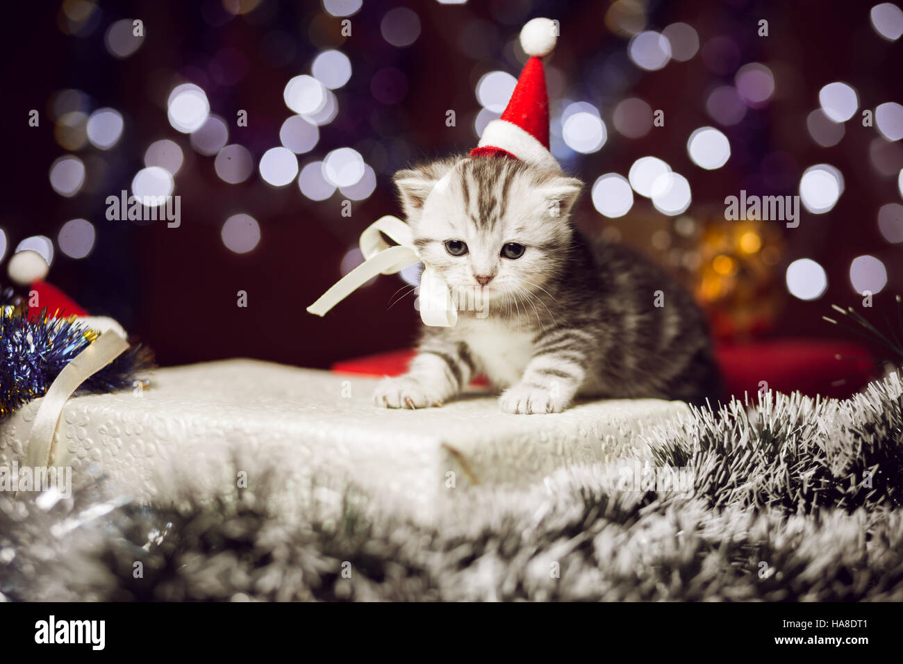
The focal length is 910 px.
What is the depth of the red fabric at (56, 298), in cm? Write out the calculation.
Opposite edges: (28, 308), (87, 312)
Real size: about 2.7 cm
Apparent size = sqrt((87 - 28)^2 + (312 - 308)^2) = 59 px
Distance from the camera = focal length * real size / apparent size = 910 * 2.7 / 59 = 41.6 cm
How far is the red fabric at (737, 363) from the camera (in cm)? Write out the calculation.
Opposite edges: (334, 370), (877, 370)
Real size: about 34.8 cm
Apparent size = 877 - 334 = 543 px
Distance from the camera = focal length * real size / apparent size = 910 * 34.8 / 543 = 58.3 cm
